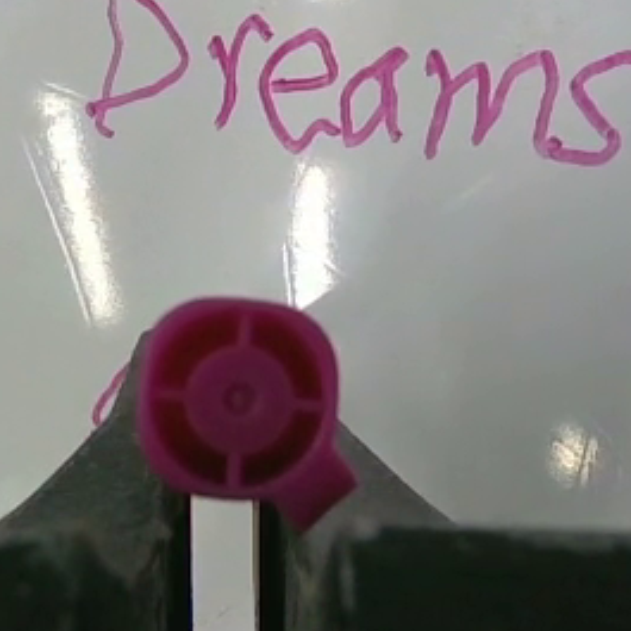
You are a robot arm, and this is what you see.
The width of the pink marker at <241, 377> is 0.6in.
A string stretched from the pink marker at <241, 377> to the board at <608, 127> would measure 5.3in.
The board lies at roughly 7.0in from the camera.
